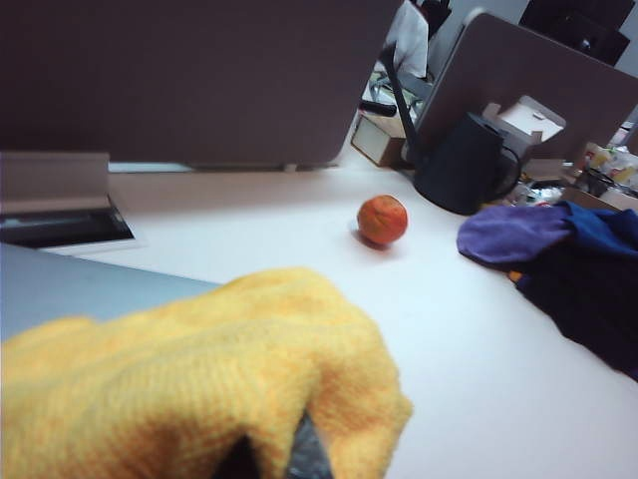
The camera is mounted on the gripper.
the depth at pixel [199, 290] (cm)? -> 46.4 centimeters
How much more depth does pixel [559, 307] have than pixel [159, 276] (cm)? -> 26.0 centimeters
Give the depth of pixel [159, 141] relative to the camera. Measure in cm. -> 61.0 centimeters
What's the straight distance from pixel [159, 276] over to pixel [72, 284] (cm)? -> 7.7 centimeters
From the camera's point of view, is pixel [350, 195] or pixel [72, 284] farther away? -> Pixel [350, 195]
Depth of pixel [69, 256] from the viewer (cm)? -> 43.9 centimeters
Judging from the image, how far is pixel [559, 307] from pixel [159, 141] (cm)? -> 64.8 centimeters
